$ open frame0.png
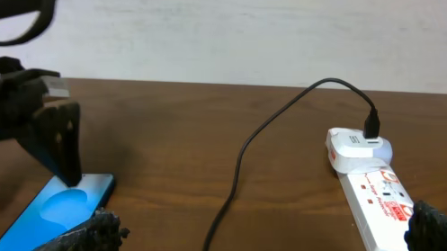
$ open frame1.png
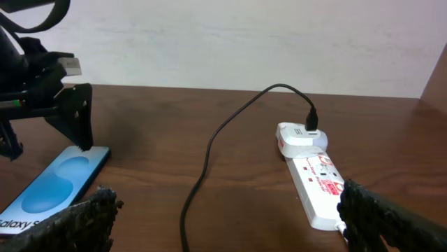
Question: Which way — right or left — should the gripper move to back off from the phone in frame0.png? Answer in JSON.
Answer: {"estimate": "right"}

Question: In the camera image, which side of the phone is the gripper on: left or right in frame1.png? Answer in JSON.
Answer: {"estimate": "right"}

